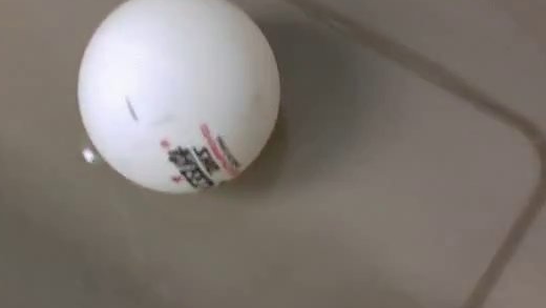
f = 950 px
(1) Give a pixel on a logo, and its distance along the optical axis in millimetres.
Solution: (193, 165), 181 millimeters
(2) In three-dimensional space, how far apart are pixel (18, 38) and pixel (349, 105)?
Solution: 74 millimeters
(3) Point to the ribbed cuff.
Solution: I can't tell, because I don't see any ribbed cuff.
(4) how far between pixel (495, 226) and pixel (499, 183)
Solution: 9 millimeters
